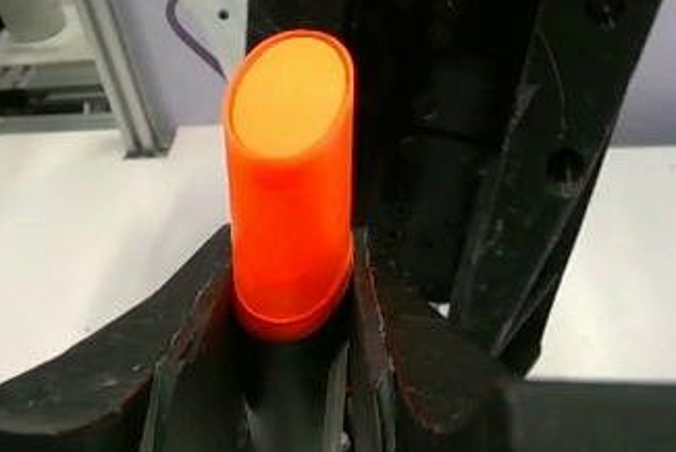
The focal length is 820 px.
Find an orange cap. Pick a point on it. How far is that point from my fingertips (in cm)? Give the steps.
Where the fingertips would meet: at (298, 247), depth ≈ 14.9 cm
Orange cap: at (292, 94), depth ≈ 10.3 cm
Forward = object depth − fingertip depth = 10.3 − 14.9 = -4.6 cm
Right of the fingertips ≈ 0.1 cm
Down from the fingertips ≈ -2.5 cm
Distance = √(forward² + right² + down²) = √((-4.6)² + 0.1² + (-2.5)²) = 5.2 cm
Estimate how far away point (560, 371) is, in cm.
58.8
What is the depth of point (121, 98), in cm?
86.7
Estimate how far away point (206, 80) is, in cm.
86.8
